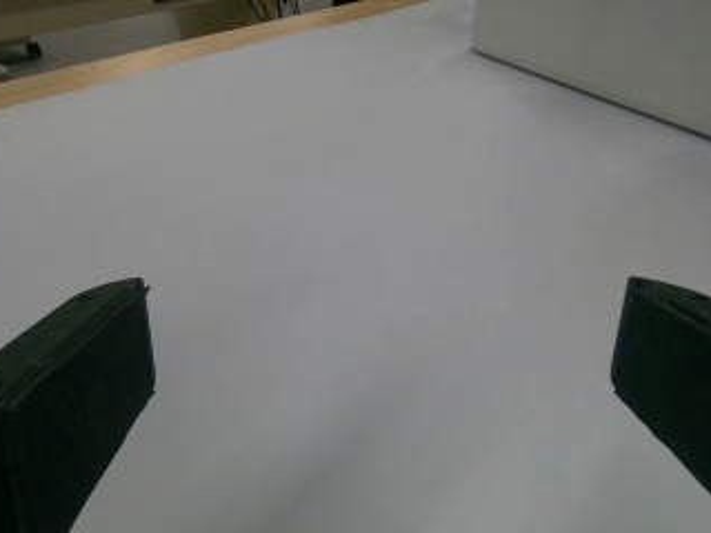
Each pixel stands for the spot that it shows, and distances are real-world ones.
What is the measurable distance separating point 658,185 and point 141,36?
2165mm

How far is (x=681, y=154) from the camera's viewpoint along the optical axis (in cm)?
34.3

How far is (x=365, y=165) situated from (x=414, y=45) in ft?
0.732

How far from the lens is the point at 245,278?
22.1cm

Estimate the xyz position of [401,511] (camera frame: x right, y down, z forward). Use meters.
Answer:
(0.014, 0.078, 0.153)

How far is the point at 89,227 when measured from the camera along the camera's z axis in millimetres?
237

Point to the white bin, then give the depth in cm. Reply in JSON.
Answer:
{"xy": [638, 56], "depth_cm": 36.3}

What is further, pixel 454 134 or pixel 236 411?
pixel 454 134

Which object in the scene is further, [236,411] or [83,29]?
[83,29]

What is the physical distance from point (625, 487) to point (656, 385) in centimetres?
10.6

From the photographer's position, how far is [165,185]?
26.7cm

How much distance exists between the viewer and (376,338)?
202 millimetres

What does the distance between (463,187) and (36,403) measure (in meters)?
0.261

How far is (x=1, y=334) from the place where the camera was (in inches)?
7.31

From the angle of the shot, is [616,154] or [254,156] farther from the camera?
[616,154]

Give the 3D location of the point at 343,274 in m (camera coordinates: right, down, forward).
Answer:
(-0.006, 0.004, 0.228)

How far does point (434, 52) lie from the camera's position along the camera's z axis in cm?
45.0

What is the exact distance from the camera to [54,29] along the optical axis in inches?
46.52
